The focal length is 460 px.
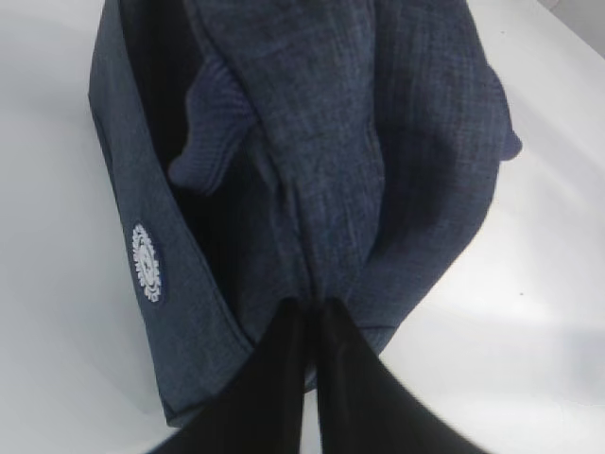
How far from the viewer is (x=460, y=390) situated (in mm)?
309

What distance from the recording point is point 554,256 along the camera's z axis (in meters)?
0.397

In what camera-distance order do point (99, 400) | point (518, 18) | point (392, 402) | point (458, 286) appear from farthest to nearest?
point (518, 18) > point (458, 286) > point (99, 400) > point (392, 402)

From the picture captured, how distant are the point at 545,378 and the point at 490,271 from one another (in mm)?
84

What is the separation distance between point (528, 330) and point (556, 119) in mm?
243

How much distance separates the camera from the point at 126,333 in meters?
0.247

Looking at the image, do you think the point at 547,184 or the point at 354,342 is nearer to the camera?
the point at 354,342

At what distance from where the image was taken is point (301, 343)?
0.315 ft

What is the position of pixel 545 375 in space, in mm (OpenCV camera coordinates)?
(177, 119, 342)

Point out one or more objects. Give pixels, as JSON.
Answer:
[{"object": "small round white emblem", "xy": [146, 263]}]

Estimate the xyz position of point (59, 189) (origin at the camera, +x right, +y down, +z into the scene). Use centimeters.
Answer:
(-13.7, -1.2, 26.4)

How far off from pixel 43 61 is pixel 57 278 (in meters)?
0.140

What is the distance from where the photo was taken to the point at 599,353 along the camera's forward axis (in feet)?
1.220

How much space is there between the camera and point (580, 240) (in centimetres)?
41.9

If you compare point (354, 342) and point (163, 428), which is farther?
point (163, 428)

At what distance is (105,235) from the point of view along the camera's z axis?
263mm

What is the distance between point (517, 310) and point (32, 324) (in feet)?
1.058

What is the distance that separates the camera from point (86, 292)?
24.7 centimetres
